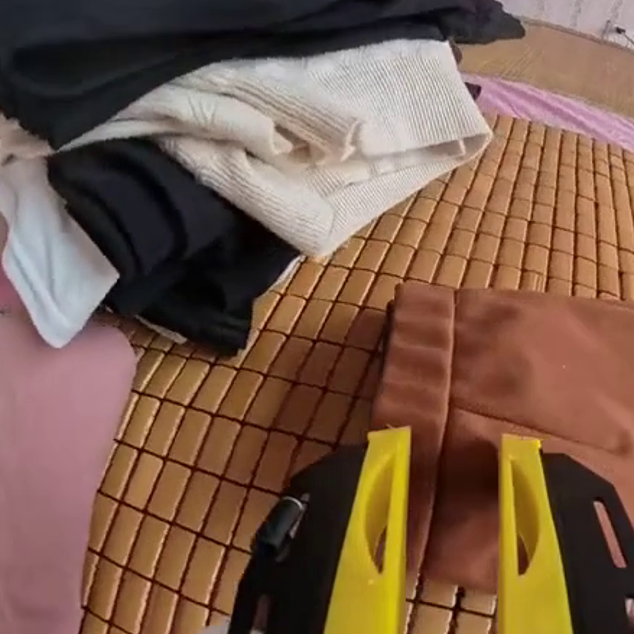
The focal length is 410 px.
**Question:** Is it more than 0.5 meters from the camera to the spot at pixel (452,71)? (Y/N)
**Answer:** N.

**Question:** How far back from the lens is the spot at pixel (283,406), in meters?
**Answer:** 0.29 meters.

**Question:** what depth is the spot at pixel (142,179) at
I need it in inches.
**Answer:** 8 inches.

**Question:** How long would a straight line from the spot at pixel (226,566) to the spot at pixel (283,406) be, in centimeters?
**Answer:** 11 centimeters.

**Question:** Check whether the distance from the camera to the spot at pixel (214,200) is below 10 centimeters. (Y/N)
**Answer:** N.

